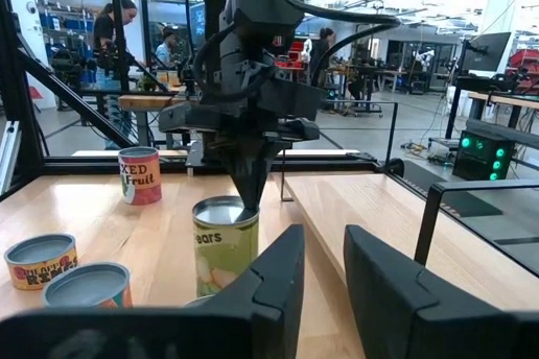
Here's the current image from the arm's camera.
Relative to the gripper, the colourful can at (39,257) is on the left.
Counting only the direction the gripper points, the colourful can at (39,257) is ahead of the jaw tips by 22.8 cm.
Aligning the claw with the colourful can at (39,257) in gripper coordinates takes 29.7 cm to the left and 15.0 cm down.
